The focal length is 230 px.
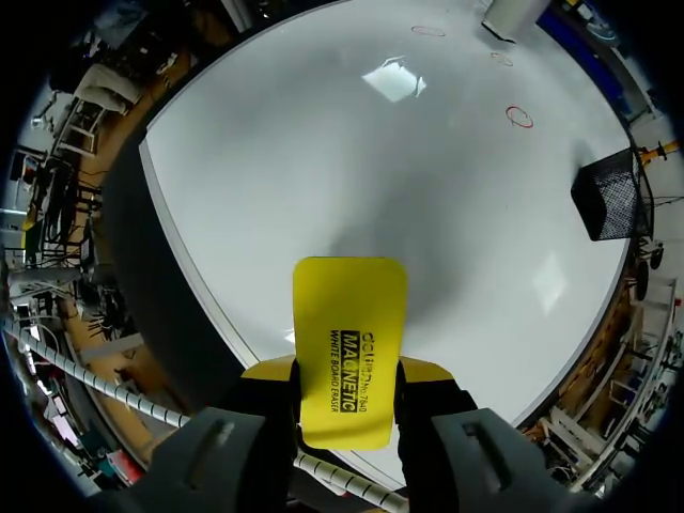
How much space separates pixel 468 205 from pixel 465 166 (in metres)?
0.03

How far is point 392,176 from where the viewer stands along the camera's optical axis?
158mm

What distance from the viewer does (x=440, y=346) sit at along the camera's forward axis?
0.15m

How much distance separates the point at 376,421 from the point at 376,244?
11.4 centimetres

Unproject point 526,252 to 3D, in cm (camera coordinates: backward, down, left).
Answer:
(-15.1, -0.8, -15.5)

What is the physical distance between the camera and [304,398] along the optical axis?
0.09 meters

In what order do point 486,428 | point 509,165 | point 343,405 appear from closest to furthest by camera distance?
point 486,428, point 343,405, point 509,165

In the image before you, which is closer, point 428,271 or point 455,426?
point 455,426

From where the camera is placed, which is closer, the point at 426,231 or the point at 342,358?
the point at 342,358

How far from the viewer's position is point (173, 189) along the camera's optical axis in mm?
171

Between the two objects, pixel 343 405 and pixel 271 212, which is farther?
pixel 271 212

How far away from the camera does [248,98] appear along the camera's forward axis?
0.17 metres

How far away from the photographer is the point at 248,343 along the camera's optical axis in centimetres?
16.4

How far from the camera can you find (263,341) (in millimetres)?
163

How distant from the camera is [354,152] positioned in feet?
0.52

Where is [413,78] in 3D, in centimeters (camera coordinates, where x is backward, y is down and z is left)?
(-15.7, -17.6, -6.3)

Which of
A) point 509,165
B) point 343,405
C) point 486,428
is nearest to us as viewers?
point 486,428

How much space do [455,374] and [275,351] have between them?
14.9 cm

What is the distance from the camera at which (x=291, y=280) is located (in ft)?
0.53

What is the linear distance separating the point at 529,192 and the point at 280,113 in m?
0.24

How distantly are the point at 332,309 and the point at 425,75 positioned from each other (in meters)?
0.23

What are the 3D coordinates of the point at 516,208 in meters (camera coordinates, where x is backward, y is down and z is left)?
(-0.151, -0.046, -0.147)

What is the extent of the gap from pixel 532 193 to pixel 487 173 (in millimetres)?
55
